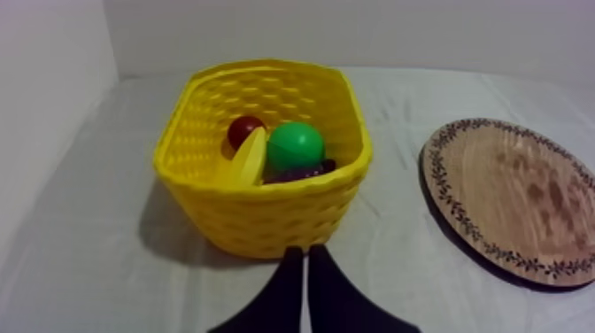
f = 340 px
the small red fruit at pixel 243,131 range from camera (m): 0.402
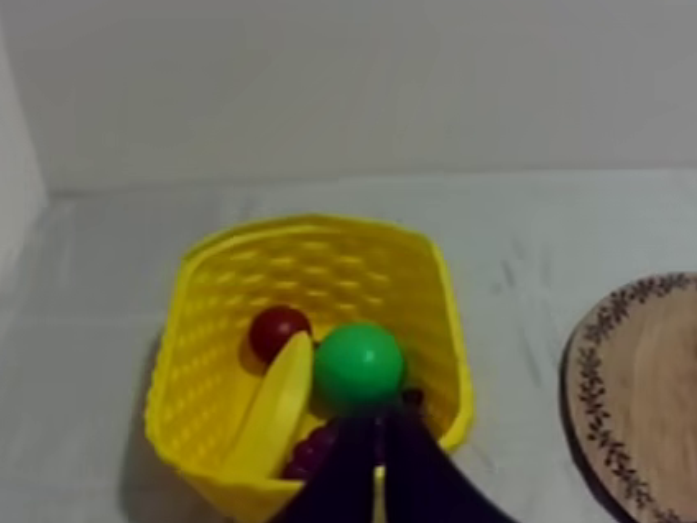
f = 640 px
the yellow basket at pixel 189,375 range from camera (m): 0.419
